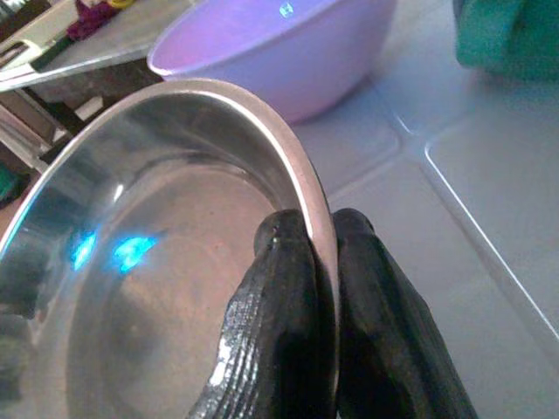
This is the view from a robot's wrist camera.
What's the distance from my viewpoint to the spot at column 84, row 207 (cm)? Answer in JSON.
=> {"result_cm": 15.9}
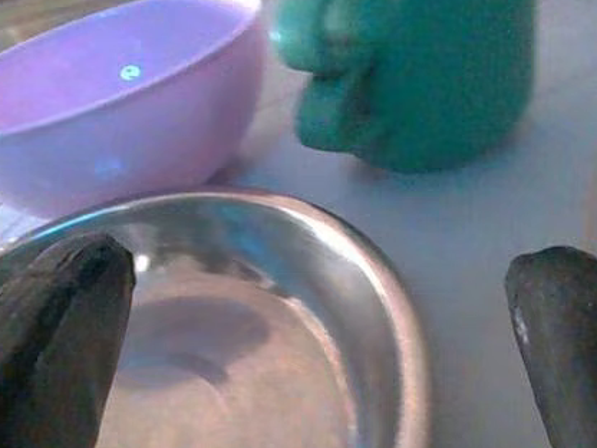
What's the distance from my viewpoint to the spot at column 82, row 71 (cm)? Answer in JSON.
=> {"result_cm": 27.1}
